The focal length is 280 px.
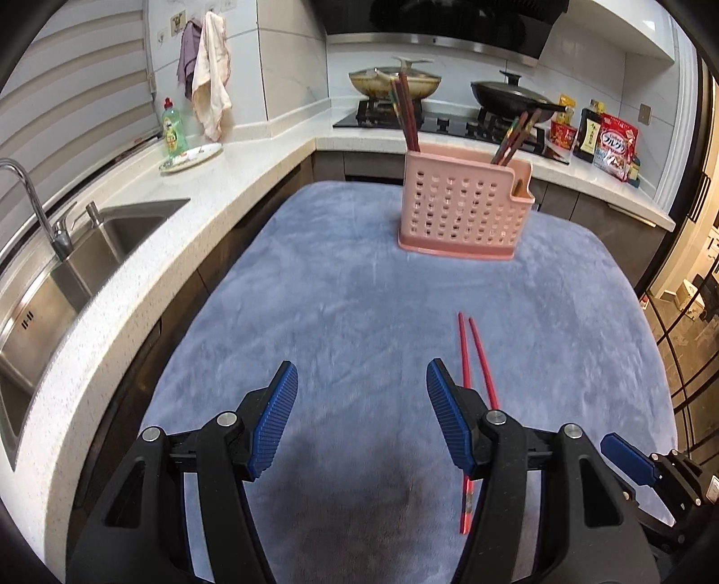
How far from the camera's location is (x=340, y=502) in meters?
0.176

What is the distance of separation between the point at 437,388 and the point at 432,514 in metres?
0.161

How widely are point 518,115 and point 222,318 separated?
3.182 ft

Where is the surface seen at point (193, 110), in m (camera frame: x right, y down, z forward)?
(-0.497, -0.541, 0.579)

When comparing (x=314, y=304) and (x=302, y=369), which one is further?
(x=314, y=304)

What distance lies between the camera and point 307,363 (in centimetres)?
26.7

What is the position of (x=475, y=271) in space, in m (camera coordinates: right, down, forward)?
(0.161, -0.029, 0.364)

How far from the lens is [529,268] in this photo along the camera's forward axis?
1.210ft

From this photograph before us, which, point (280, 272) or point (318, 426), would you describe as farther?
point (280, 272)

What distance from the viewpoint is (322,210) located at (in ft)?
1.555

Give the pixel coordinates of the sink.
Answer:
(90, 243)

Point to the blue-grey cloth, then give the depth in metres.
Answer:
[342, 288], 0.339 metres

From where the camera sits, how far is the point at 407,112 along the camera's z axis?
0.249 m

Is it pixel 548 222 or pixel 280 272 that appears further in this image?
pixel 548 222

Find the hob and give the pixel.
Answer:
[450,121]

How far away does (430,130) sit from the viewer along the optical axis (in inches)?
27.68

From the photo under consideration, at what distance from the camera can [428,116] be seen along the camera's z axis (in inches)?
35.59

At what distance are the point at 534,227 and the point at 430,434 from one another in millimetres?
442

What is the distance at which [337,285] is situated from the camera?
0.342m

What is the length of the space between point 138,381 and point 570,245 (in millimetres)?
731
